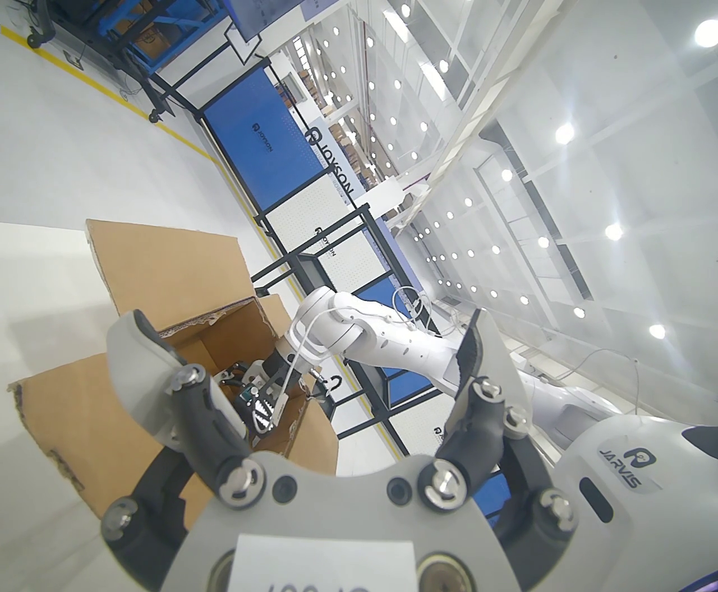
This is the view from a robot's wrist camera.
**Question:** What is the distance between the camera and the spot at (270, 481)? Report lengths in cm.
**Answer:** 6.0 centimetres

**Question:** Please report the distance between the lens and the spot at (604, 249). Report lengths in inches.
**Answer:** 161.0 inches

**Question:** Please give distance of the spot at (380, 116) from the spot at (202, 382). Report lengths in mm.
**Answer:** 6990 millimetres

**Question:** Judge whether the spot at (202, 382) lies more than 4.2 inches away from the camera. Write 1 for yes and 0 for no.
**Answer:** 0

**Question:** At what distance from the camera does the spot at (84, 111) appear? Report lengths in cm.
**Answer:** 143.2 centimetres

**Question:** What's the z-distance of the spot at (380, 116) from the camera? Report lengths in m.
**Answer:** 5.729 metres

